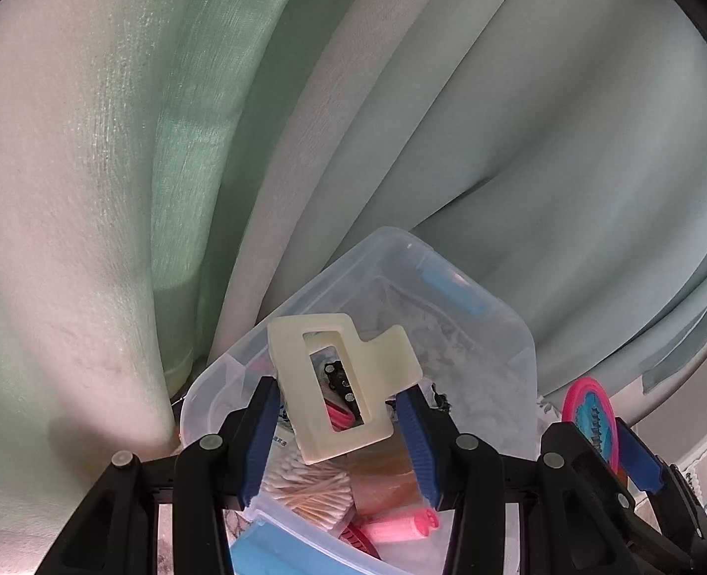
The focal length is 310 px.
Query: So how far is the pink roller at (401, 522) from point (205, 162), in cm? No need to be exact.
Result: 33
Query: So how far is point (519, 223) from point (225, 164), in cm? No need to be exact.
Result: 36
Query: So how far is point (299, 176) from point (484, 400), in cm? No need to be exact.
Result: 29
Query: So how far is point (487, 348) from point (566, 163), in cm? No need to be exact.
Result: 26
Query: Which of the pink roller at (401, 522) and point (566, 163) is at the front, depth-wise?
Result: pink roller at (401, 522)
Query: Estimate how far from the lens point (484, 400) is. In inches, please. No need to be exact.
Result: 11
